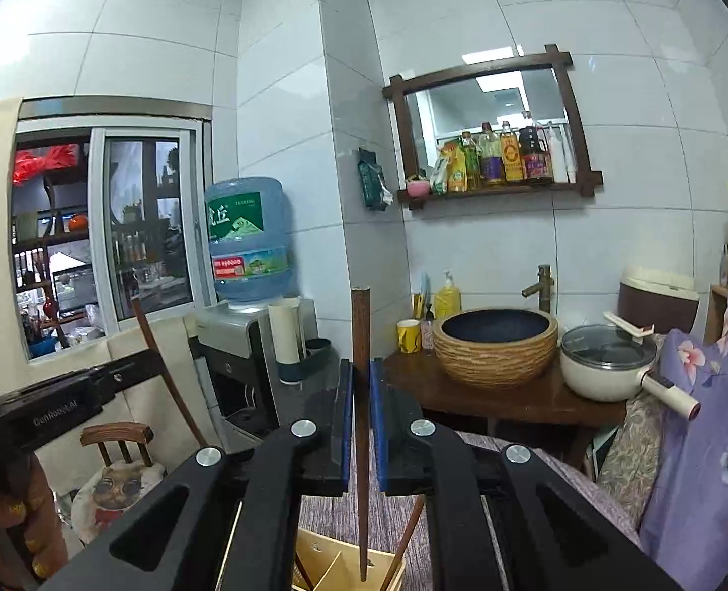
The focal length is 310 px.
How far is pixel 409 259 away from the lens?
1.231 meters

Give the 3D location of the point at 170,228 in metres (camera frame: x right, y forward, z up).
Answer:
(-0.709, 0.956, 0.244)

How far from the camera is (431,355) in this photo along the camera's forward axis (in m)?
1.047

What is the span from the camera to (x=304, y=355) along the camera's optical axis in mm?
851

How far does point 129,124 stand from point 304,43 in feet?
2.216

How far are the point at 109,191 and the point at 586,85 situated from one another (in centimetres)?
168.1

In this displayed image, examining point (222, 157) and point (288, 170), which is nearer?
point (288, 170)

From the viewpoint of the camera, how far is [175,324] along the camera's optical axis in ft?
3.007

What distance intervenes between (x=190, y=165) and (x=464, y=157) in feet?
3.237

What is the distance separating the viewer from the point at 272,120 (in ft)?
3.132

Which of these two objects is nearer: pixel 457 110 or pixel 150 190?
pixel 150 190

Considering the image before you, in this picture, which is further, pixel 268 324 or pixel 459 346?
pixel 268 324

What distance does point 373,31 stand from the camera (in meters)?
1.034

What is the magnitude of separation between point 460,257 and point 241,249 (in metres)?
0.764

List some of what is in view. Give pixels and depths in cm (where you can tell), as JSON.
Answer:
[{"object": "white pot", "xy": [611, 361], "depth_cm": 51.3}, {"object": "woven basin", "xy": [495, 344]}, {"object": "purple striped cloth", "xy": [570, 475]}, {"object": "wooden side table", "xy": [510, 397], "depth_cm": 69.6}]

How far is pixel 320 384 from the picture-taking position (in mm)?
1043

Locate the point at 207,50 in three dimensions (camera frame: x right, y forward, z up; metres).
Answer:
(-0.661, 0.874, 1.036)

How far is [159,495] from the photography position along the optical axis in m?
0.047
